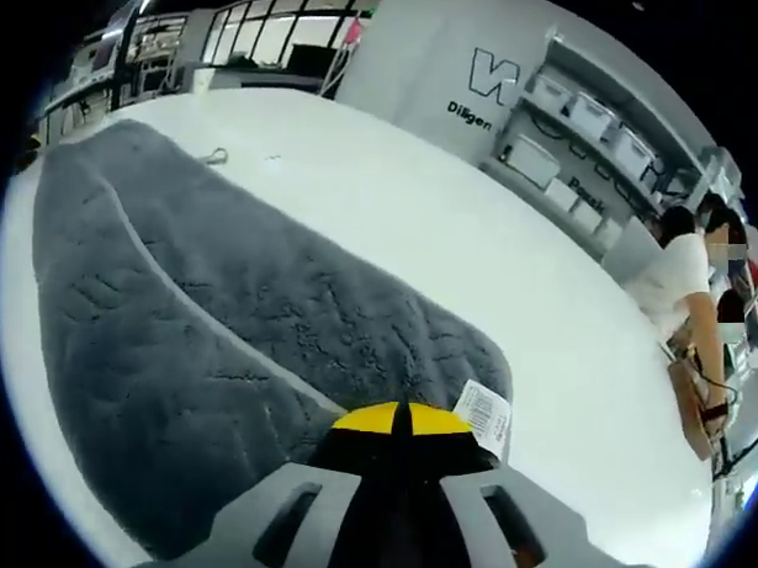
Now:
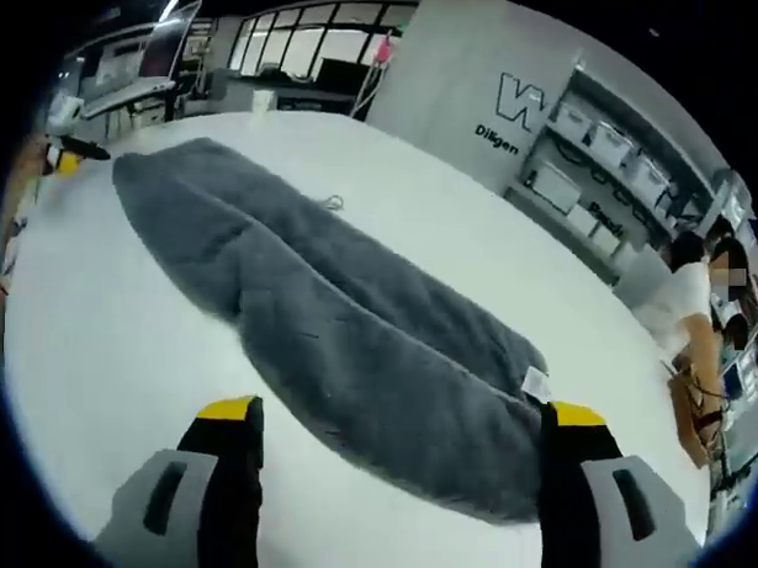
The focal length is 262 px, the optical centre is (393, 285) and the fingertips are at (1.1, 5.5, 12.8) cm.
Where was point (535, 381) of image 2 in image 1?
[479, 409]
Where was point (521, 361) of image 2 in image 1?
[457, 376]
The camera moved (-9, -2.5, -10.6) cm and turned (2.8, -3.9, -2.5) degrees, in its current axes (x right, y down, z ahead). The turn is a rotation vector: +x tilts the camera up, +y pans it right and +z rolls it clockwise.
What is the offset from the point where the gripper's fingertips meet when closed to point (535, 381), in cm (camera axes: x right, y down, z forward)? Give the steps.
Same point in image 1: (479, 409)
Lens distortion: too large to triangulate
Estimated depth ≈ 23.4 cm
Right of the camera ≈ 15.1 cm
Down from the camera ≈ 10.2 cm
From the fingertips = (right, down, depth) - fingertips = (15.1, 10.2, 23.4) - (1.1, 5.5, 12.8) = (14.0, 4.7, 10.6) cm
Between the fingers? no
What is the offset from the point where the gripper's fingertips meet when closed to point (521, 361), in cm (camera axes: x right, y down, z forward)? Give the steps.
Same point in image 1: (457, 376)
Lens distortion: too large to triangulate
Estimated depth ≈ 24.8 cm
Right of the camera ≈ 13.8 cm
Down from the camera ≈ 8.2 cm
From the fingertips = (right, down, depth) - fingertips = (13.8, 8.2, 24.8) - (1.1, 5.5, 12.8) = (12.7, 2.7, 12.0) cm
Between the fingers? no
